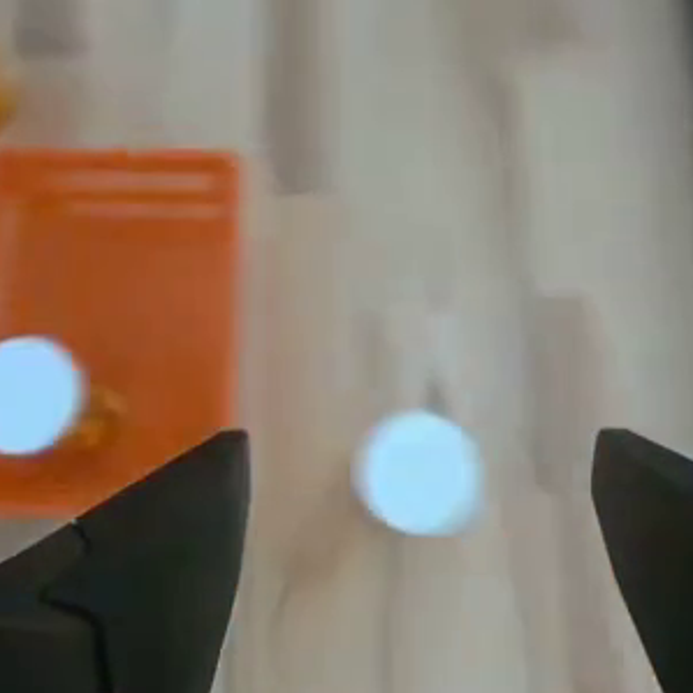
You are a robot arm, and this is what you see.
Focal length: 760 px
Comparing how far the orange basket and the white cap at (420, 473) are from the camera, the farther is the orange basket.
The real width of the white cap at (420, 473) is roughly 2 inches.
